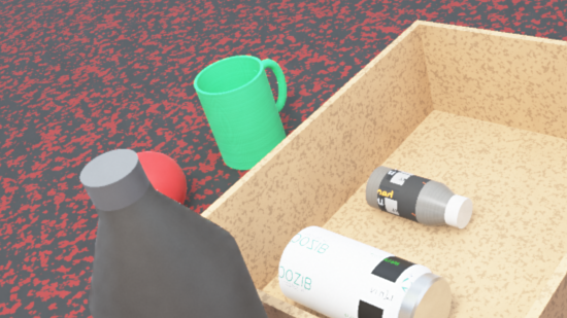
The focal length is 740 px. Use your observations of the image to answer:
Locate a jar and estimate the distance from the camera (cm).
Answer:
[366,288], 59.8 cm

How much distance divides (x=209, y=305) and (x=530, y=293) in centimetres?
34.6

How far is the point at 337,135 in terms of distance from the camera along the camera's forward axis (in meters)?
0.75

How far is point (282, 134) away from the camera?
90.0 centimetres

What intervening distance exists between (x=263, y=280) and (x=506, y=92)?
1.090ft

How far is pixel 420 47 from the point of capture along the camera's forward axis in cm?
82.9

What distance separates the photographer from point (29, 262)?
2.821ft

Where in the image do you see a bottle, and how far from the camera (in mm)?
(417, 199), 706 mm

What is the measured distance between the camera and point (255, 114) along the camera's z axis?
852mm

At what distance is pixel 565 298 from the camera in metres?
0.50

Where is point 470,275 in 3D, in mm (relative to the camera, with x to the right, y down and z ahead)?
(170, 106, 664)

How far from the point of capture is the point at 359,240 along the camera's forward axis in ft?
2.43

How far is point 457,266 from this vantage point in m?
0.68

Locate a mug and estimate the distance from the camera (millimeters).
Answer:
[242, 108], 842 millimeters

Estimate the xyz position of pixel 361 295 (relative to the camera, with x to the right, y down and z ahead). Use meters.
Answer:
(0.063, 0.111, 0.599)
